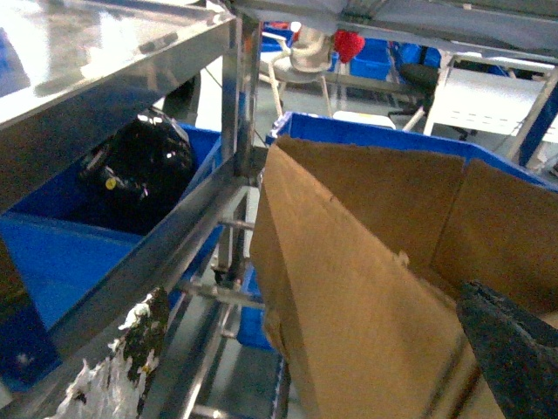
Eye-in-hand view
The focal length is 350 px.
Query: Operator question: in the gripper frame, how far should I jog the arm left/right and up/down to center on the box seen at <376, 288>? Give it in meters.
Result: The gripper should go 0.04 m right and 0.07 m down.
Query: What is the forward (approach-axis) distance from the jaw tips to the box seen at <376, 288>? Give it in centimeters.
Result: I'd say 8 cm.
